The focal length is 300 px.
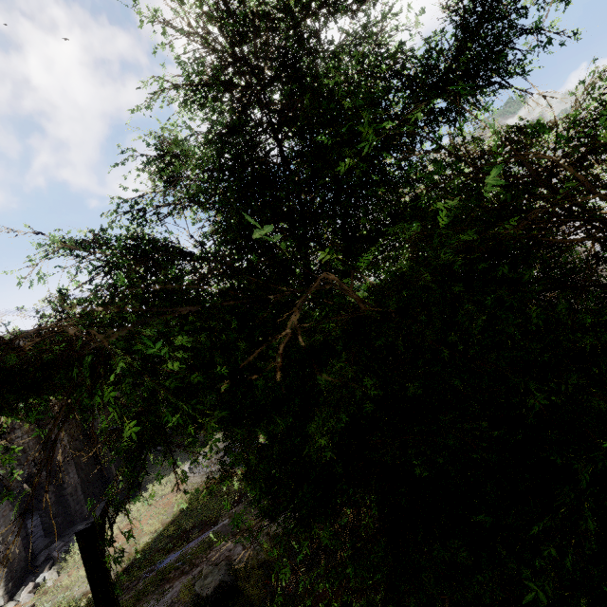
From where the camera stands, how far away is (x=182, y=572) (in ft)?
38.3

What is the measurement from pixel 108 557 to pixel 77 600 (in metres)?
13.0

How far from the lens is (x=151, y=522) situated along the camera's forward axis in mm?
15445

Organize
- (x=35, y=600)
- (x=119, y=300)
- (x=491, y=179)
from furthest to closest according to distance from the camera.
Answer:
(x=35, y=600)
(x=119, y=300)
(x=491, y=179)

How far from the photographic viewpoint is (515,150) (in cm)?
197

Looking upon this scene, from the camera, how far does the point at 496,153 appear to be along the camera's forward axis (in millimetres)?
1725

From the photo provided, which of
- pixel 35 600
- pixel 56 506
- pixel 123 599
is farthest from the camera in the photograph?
pixel 56 506

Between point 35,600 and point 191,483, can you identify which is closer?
point 35,600

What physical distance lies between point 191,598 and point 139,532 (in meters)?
6.87

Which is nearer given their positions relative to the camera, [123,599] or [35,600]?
[123,599]

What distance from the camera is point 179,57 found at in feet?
8.29

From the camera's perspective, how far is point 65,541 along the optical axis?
1664cm

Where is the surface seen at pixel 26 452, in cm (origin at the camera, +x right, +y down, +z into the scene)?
(-1537, 827, 1681)

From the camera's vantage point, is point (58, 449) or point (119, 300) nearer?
point (119, 300)

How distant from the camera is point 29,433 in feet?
57.2

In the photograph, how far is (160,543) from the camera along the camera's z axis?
13883 millimetres

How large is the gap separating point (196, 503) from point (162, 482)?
571cm

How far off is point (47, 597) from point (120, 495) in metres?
7.44

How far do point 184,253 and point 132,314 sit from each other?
4324 millimetres

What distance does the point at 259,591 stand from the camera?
975 cm

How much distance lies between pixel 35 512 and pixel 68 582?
12.6m

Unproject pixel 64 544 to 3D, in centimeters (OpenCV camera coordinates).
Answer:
(-1264, 1279, 1608)

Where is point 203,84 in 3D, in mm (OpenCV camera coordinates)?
(-990, -2162, 3002)
